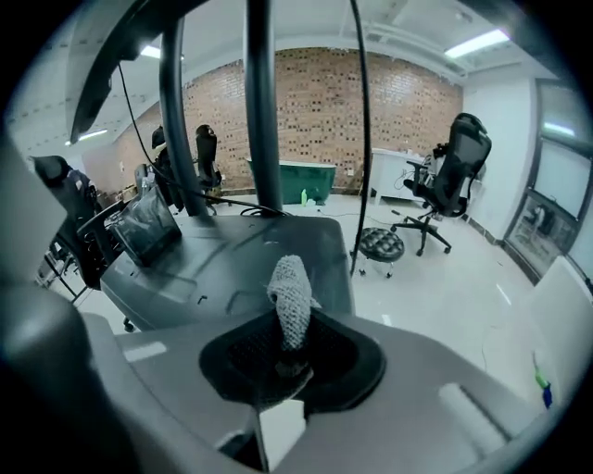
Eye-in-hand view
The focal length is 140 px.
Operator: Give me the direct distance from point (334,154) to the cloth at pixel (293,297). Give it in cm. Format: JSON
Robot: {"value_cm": 250.4}
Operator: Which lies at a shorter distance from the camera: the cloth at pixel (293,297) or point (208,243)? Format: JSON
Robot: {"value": "cloth at pixel (293,297)"}
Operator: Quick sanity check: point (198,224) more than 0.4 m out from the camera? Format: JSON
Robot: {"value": false}
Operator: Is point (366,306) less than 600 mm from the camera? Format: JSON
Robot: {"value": false}
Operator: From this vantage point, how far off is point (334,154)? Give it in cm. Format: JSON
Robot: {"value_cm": 205.0}
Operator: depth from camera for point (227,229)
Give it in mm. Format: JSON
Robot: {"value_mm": 216}
